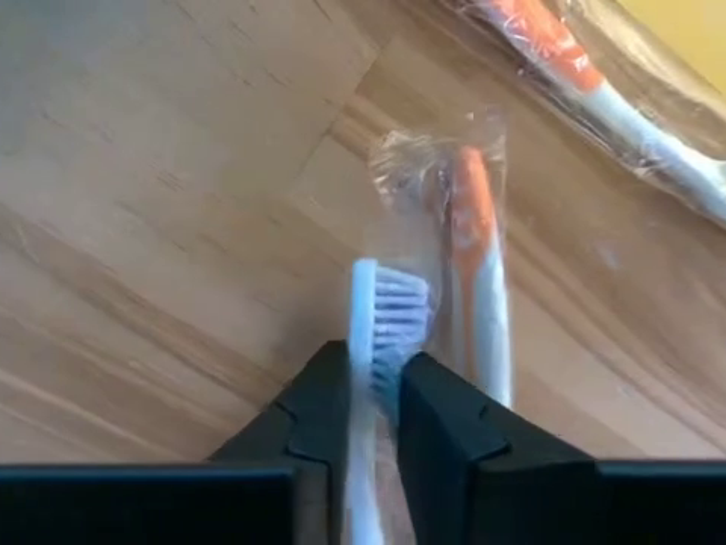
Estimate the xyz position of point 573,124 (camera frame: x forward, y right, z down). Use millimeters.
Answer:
(113, 47, -33)

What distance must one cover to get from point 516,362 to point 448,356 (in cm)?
1.7

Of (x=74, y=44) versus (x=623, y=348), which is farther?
(x=623, y=348)

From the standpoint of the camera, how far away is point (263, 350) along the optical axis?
10.9 cm

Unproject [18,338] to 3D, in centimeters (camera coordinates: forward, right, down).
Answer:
(9.9, -7.4, 1.4)

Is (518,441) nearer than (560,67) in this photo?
Yes

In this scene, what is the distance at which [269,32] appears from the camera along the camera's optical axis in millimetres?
99

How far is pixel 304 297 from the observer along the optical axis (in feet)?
0.357

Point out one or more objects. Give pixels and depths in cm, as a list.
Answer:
- white toothbrush [365, 303]: 9.8 cm

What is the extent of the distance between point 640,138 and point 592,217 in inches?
0.75

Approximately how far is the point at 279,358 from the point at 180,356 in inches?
0.86

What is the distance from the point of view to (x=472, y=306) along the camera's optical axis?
0.112 meters

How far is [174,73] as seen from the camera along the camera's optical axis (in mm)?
97

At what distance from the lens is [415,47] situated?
0.343ft

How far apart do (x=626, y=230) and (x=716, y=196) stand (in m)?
0.018

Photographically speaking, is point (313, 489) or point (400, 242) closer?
point (313, 489)

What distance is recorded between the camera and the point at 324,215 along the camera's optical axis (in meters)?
0.107

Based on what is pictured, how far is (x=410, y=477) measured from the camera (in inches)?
3.27
